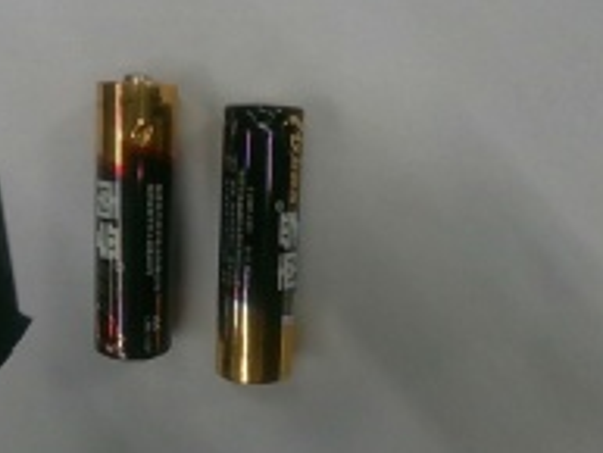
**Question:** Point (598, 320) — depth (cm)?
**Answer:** 12.9 centimetres

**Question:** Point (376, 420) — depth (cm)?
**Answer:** 13.4 centimetres

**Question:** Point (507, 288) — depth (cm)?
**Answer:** 12.9 centimetres

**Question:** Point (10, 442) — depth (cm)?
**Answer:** 13.7 centimetres

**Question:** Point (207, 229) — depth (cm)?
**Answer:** 12.9 centimetres

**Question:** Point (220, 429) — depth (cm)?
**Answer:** 13.5 centimetres

